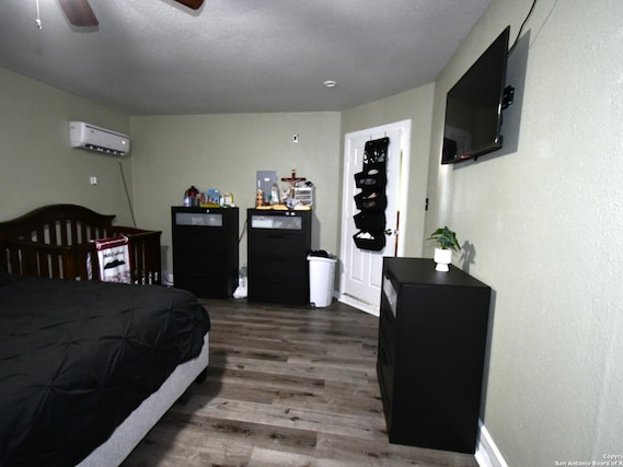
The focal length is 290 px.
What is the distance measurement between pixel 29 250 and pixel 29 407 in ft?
7.27

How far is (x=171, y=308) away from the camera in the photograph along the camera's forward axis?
1.61m

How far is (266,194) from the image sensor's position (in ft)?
12.8

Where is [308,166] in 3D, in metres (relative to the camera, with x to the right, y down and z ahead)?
(-0.05, -0.88, 3.83)

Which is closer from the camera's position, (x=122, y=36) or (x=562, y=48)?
(x=562, y=48)

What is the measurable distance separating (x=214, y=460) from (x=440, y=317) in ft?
4.27

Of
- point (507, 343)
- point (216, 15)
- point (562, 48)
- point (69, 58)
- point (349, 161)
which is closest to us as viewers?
point (562, 48)

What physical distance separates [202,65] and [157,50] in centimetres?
35

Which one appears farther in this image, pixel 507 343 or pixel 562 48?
pixel 507 343

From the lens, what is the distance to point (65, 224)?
300 centimetres

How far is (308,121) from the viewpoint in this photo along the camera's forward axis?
3757 millimetres

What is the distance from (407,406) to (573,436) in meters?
0.71

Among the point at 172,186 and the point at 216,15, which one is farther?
the point at 172,186

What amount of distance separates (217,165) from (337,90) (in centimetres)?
191

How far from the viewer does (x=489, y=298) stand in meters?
1.47

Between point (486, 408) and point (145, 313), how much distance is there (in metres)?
1.82

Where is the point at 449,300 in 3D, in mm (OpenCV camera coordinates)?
(670, 326, 1457)

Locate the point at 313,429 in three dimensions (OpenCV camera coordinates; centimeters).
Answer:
(1, 109, 162)

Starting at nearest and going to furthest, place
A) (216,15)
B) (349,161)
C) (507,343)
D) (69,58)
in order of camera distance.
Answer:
(507,343)
(216,15)
(69,58)
(349,161)

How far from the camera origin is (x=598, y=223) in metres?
0.89

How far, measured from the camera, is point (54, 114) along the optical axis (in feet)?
9.43

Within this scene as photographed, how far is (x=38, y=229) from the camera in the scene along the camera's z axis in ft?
8.92

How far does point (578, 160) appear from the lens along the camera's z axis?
98 centimetres
